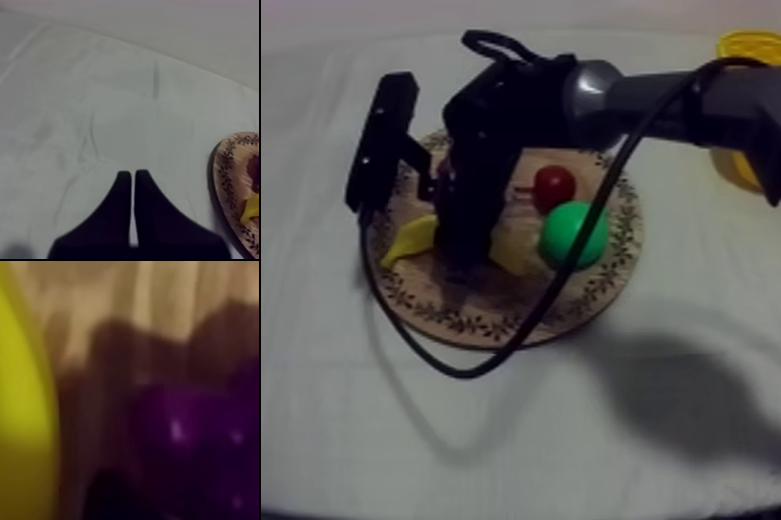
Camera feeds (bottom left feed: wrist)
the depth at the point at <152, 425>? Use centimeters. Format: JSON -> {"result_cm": 11.8}
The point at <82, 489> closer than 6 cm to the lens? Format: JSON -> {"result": false}
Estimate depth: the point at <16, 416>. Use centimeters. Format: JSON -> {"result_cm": 11.4}
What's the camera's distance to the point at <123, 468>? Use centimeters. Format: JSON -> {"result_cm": 15.2}
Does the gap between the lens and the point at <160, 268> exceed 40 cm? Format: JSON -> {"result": false}
